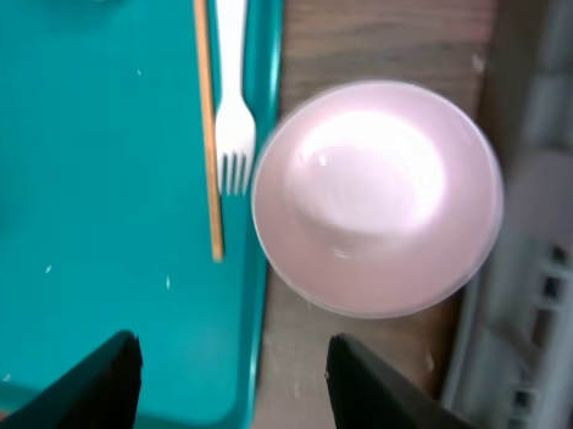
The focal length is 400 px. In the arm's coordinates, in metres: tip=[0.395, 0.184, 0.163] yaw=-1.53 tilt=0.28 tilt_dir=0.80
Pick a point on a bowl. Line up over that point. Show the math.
Bowl: pixel (378, 198)
Going straight down, the gripper lands at: (280, 219)
Gap right in the image ~ 0.054 m
Gap up in the image ~ 0.011 m
Image right, in the arm's axes = (cos(yaw), sin(yaw)) = (cos(-1.53), sin(-1.53)) = (0.041, -0.999)
Image up, in the arm's axes = (-sin(yaw), cos(yaw)) = (0.999, 0.041)
Move = gap right * image right + gap up * image up = 0.054 * (0.041, -0.999) + 0.011 * (0.999, 0.041) = (0.013, -0.053) m
Target = tip + move = (0.395, 0.184) + (0.013, -0.053) = (0.408, 0.131) m
Length of the move = sqrt(0.013**2 + (-0.053)**2) = 0.055 m
Lined up already (within 0.02 m)? 0.055 >= 0.02, so no
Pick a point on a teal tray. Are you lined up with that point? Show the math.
Teal tray: pixel (32, 92)
Going straight down, the gripper lands at: (280, 219)
Gap right in the image ~ -0.174 m
Gap up in the image ~ 0.072 m
Image right, in the arm's axes = (cos(yaw), sin(yaw)) = (cos(-1.53), sin(-1.53)) = (0.041, -0.999)
Image up, in the arm's axes = (-sin(yaw), cos(yaw)) = (0.999, 0.041)
Move = gap right * image right + gap up * image up = -0.174 * (0.041, -0.999) + 0.072 * (0.999, 0.041) = (0.065, 0.177) m
Target = tip + move = (0.395, 0.184) + (0.065, 0.177) = (0.460, 0.361) m
Length of the move = sqrt(0.065**2 + 0.177**2) = 0.189 m
Lined up (within 0.02 m)? 0.189 >= 0.02, so no
